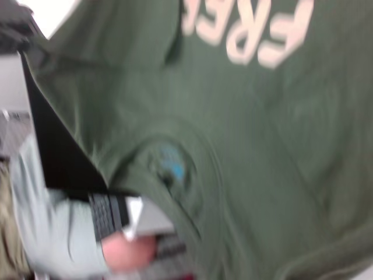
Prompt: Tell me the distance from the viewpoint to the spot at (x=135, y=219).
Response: 810 mm

